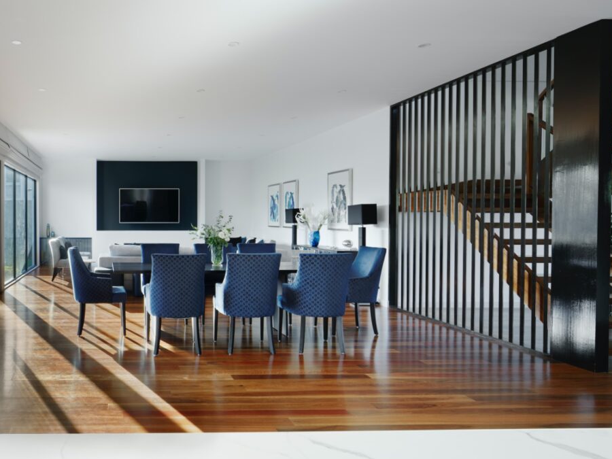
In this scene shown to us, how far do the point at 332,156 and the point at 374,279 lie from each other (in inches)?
155

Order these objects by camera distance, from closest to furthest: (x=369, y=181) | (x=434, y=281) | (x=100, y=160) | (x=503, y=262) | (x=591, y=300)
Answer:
1. (x=591, y=300)
2. (x=503, y=262)
3. (x=434, y=281)
4. (x=369, y=181)
5. (x=100, y=160)

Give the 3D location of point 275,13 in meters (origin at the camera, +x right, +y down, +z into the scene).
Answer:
(-0.21, -1.50, 3.89)

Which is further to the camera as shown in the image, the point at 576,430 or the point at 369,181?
the point at 369,181

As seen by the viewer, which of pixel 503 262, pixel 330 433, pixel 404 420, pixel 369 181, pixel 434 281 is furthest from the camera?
pixel 369 181

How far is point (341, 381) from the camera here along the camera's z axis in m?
3.87

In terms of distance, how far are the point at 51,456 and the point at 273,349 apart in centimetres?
370

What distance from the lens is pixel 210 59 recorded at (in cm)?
502

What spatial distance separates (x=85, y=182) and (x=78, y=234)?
124cm

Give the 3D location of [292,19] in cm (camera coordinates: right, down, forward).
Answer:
(-10, -150, 400)

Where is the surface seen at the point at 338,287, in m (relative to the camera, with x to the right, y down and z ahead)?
(0.28, 0.49, 4.72)

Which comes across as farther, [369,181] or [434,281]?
[369,181]

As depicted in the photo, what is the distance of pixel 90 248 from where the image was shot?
43.4 feet

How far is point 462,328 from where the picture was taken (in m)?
5.83

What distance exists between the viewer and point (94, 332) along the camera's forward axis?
5.45 meters

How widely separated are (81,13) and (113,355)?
2.60 m

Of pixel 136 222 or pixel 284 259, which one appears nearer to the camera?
pixel 284 259

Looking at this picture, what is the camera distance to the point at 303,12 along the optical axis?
386 centimetres

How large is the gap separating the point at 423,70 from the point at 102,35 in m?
2.99

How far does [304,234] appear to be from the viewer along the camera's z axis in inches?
410

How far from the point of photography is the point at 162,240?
1383 centimetres

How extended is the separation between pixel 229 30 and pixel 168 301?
221 centimetres

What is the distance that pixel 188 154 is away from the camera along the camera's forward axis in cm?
1259
